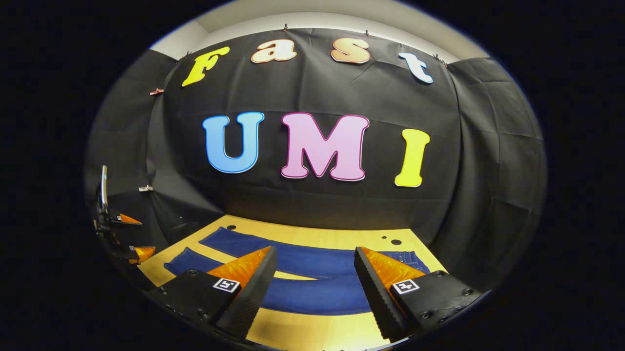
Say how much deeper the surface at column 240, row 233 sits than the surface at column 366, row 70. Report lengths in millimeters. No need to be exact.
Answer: 176
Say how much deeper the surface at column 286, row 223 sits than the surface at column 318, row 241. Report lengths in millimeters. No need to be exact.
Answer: 127
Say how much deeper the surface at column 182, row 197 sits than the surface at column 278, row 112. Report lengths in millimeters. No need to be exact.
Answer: 175
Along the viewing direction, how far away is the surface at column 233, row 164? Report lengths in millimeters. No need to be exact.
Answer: 716
